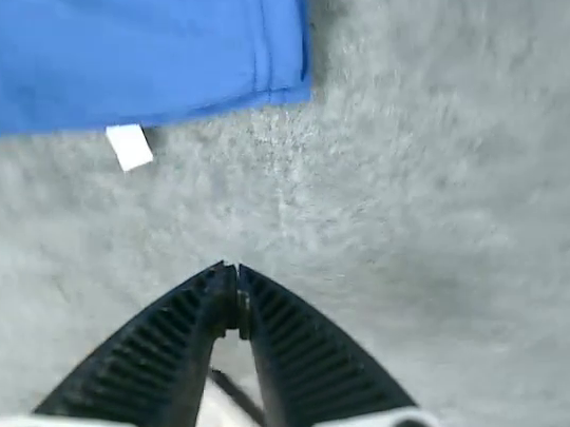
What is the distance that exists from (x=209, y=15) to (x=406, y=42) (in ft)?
0.25

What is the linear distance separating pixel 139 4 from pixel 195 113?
0.04m

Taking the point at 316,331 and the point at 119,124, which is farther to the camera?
the point at 119,124

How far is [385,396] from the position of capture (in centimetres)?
8.8

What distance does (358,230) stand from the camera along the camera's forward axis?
0.22m

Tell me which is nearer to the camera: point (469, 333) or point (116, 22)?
point (116, 22)

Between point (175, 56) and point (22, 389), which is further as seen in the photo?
point (22, 389)

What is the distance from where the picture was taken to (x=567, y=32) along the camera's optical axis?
18.7cm

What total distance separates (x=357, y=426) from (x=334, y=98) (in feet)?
0.47

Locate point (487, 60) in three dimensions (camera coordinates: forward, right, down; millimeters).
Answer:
(190, 78, -59)

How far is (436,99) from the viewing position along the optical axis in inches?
7.71

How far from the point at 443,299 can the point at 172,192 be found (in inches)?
5.39

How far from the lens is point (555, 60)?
0.19 meters

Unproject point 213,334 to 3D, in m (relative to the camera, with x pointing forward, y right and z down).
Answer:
(0.118, -0.018, 0.030)

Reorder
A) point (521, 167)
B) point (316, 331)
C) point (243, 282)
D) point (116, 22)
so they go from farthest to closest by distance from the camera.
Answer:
point (521, 167) → point (116, 22) → point (243, 282) → point (316, 331)

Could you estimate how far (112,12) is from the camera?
0.17 meters

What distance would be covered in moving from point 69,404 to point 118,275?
153 millimetres

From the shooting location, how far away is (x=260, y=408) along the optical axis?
0.842 feet

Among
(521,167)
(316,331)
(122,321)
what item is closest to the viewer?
(316,331)

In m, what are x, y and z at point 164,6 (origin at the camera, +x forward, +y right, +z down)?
(0.173, -0.044, -0.075)

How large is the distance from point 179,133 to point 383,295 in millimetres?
121

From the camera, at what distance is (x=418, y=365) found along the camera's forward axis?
24.8 cm

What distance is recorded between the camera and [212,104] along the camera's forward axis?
0.630 ft
